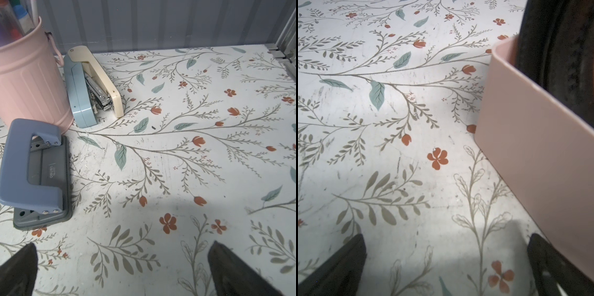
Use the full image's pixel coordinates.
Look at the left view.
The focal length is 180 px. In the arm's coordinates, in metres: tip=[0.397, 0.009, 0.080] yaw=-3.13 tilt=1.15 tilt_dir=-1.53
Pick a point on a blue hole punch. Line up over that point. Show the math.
Blue hole punch: pixel (34, 173)
Going straight down, the gripper lands at: (132, 274)
Offset right in the picture: about -0.111 m
Offset up in the picture: about 0.089 m
Picture right, in the arm's axes = (cos(yaw), sin(yaw)) = (cos(-3.13), sin(-3.13)) = (-1.000, -0.012)
Picture up, in the arm's axes = (-sin(yaw), cos(yaw)) = (0.012, -1.000)
Move = offset right * picture right + offset up * picture up = -0.111 * (-1.000, -0.012) + 0.089 * (0.012, -1.000) = (0.112, -0.088) m
New position = tip + move = (0.397, 0.009) + (0.112, -0.088) = (0.509, -0.079) m
Length of the move = sqrt(0.112^2 + (-0.088)^2) = 0.142 m
Lined up before the move (within 0.02 m)? 0.142 >= 0.02, so no
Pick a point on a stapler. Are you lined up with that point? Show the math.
Stapler: pixel (92, 86)
Going straight down, the gripper lands at: (132, 274)
Offset right in the picture: about -0.055 m
Offset up in the picture: about 0.210 m
Picture right, in the arm's axes = (cos(yaw), sin(yaw)) = (cos(-3.13), sin(-3.13)) = (-1.000, -0.012)
Picture up, in the arm's axes = (-sin(yaw), cos(yaw)) = (0.012, -1.000)
Move = offset right * picture right + offset up * picture up = -0.055 * (-1.000, -0.012) + 0.210 * (0.012, -1.000) = (0.058, -0.209) m
New position = tip + move = (0.397, 0.009) + (0.058, -0.209) = (0.455, -0.200) m
Length of the move = sqrt(0.058^2 + (-0.209)^2) = 0.217 m
Lined up (within 0.02 m)? 0.217 >= 0.02, so no
